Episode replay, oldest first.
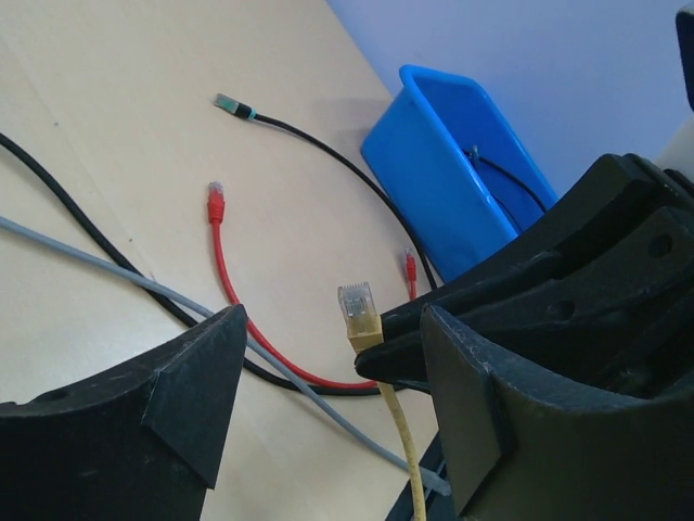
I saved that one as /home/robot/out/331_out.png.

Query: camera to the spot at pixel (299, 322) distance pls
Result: 38.1 cm.
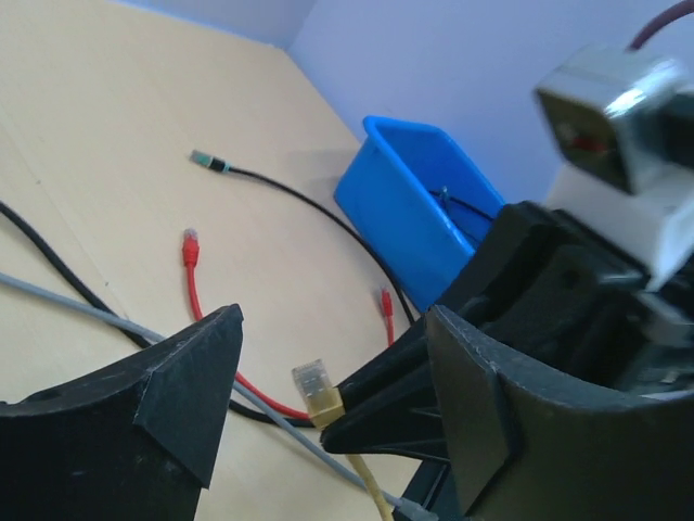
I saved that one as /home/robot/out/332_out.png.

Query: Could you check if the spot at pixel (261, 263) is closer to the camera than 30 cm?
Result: No.
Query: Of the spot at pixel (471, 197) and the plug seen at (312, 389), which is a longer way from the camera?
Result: The spot at pixel (471, 197).
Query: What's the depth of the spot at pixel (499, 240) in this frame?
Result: 17.1 cm.
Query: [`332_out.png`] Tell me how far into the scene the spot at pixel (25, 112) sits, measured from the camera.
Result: 37.1 cm.
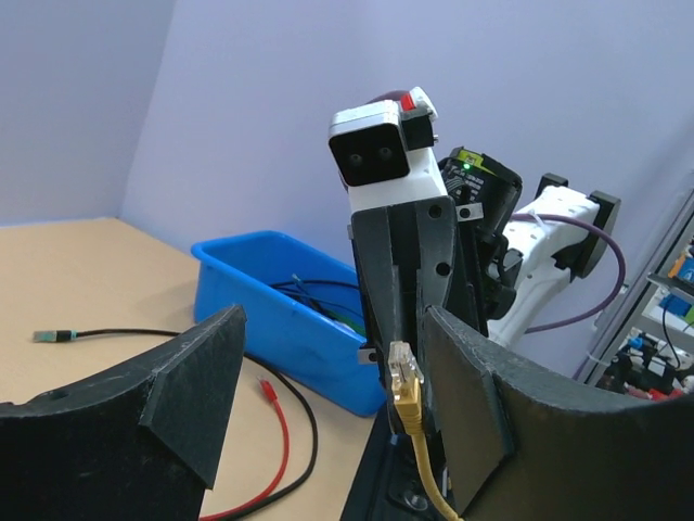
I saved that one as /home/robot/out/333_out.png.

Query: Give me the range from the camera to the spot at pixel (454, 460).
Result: 10.5 cm.
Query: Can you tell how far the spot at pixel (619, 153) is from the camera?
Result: 73.2 cm.
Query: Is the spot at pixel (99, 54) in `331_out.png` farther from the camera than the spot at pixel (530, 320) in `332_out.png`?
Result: Yes.
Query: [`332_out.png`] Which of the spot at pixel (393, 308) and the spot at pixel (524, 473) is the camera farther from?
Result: The spot at pixel (393, 308).
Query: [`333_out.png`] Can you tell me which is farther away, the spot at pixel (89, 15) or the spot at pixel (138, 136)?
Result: The spot at pixel (138, 136).
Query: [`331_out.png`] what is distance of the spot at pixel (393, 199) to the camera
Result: 59.2 cm.
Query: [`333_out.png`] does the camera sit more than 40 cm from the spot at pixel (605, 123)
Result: Yes.
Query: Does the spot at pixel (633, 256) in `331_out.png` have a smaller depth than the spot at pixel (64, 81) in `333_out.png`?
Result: Yes.
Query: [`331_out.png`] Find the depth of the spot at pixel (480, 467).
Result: 8.4 cm.
